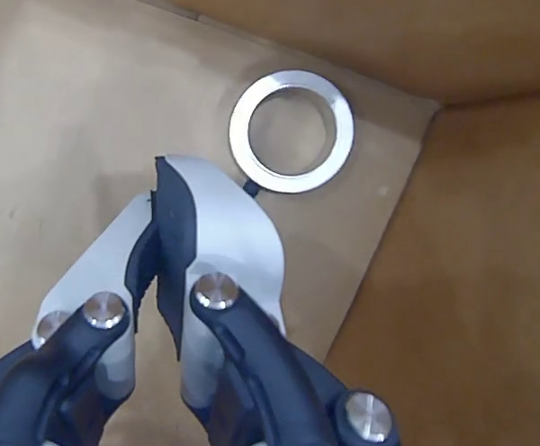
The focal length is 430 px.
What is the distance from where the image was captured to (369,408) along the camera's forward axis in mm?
79

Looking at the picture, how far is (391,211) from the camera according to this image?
204 mm

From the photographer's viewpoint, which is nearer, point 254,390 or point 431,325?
point 254,390

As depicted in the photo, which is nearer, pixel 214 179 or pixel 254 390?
pixel 254 390

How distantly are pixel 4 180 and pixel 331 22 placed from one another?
151 millimetres

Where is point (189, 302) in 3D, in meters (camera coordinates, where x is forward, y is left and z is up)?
(0.086, 0.017, -0.016)

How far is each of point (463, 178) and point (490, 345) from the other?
0.063 m

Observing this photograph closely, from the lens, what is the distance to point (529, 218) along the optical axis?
0.439ft

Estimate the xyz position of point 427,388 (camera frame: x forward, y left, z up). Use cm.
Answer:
(14.3, -4.6, -5.0)

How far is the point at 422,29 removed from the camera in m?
0.130

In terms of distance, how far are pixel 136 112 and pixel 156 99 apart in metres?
0.010

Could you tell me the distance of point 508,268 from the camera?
0.439ft

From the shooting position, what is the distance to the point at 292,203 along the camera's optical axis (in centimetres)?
19.6

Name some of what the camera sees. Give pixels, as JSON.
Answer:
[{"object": "metal ring", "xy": [292, 130]}]

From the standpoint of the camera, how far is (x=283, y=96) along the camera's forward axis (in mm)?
187

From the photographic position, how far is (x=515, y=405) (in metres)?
0.114

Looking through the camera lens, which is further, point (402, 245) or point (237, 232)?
point (402, 245)

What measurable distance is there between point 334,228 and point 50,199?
128 millimetres
